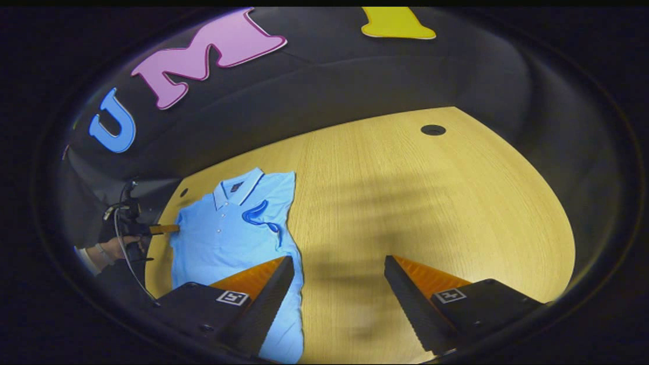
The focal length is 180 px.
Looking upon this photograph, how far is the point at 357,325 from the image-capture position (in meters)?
0.13

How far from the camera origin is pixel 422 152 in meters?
0.29

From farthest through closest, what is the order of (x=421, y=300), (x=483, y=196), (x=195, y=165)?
(x=195, y=165), (x=483, y=196), (x=421, y=300)

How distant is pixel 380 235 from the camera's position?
0.21m

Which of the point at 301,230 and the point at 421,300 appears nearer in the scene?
the point at 421,300

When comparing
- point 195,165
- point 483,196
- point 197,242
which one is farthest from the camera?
point 195,165

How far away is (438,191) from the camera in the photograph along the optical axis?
8.77 inches

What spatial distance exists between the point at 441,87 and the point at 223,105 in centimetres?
59.2

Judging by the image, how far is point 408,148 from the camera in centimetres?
30.9

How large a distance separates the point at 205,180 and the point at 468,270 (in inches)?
28.09

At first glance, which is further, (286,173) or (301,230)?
(286,173)

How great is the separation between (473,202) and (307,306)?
0.923ft

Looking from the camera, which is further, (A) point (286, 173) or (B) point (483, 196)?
(A) point (286, 173)

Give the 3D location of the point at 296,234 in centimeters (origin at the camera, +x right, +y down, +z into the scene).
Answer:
(-4.2, 8.6, 25.0)

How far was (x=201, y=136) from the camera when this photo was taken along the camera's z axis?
1.403ft

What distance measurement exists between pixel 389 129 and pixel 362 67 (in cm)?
18.9

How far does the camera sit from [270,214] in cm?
28.9

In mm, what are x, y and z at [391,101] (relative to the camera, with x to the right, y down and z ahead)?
(174, -252, 402)

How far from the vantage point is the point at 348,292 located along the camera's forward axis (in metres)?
0.17

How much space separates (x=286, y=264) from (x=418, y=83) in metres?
0.51

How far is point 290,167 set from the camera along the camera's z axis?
38.1 centimetres

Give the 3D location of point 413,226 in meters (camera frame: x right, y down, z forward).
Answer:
(0.114, 0.062, 0.200)

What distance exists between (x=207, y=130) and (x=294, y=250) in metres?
0.47
